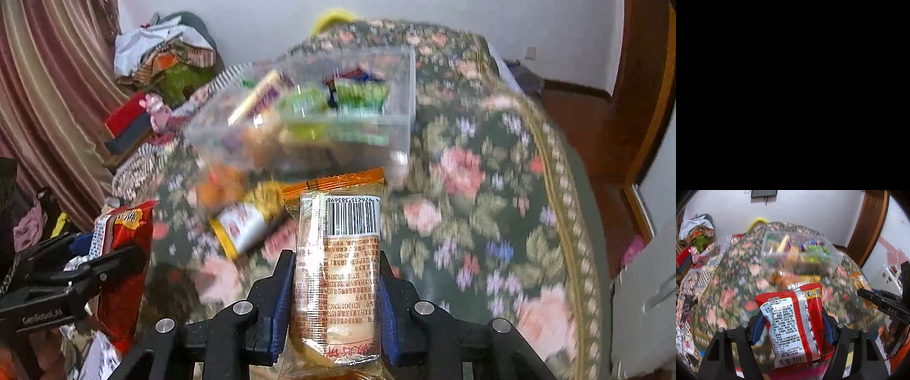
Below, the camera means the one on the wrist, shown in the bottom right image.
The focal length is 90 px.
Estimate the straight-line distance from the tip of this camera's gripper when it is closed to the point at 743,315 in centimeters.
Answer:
11.4

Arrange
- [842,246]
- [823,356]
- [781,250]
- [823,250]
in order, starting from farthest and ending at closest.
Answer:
[842,246] → [823,250] → [781,250] → [823,356]

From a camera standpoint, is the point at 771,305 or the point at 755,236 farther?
the point at 755,236

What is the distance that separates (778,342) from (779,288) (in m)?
0.142

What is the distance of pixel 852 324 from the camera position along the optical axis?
18.1 centimetres

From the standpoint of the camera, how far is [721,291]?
196mm

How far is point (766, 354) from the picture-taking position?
4.74 inches

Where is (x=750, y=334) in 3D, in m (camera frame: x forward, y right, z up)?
(0.064, -0.038, -0.045)

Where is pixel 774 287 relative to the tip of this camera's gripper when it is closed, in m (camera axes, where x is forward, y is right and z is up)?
(0.102, -0.048, 0.027)

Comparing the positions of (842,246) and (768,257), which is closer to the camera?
(768,257)

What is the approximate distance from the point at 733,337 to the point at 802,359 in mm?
76

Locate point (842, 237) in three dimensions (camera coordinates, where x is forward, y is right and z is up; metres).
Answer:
(1.793, 1.229, 1.186)

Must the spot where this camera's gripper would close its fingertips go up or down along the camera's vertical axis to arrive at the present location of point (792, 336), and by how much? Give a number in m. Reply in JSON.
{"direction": "down", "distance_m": 0.019}

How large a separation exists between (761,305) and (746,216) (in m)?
1.641

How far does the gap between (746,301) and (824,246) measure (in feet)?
1.157

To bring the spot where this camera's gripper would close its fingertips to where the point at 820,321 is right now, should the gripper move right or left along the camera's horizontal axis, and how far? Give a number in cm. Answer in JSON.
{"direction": "right", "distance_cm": 3.1}

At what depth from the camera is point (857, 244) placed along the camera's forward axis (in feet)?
5.113

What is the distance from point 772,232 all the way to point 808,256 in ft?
0.596

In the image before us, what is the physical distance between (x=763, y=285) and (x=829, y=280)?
0.208 m

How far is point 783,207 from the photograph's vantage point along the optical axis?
108.0cm

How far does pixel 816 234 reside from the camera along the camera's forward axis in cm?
67.5

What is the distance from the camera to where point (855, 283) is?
0.168 m

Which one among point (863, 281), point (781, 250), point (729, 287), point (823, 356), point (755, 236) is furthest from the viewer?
point (755, 236)

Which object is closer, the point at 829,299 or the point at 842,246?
the point at 829,299

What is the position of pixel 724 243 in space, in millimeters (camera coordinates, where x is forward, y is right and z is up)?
(691, -751, 450)

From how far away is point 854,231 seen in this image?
152.4cm

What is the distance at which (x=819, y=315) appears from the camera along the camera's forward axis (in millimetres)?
95
